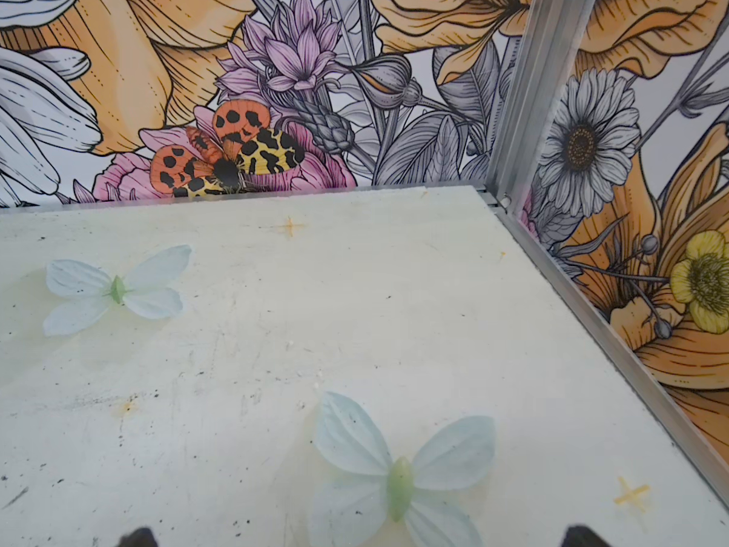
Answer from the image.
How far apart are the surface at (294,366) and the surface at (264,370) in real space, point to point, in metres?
around 0.019 metres

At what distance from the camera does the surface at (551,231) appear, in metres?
around 0.417 metres

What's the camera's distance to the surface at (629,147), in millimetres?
around 336 millimetres

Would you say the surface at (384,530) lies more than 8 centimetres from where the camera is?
yes

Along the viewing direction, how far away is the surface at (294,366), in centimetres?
around 25.5 centimetres

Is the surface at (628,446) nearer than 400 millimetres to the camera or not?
yes

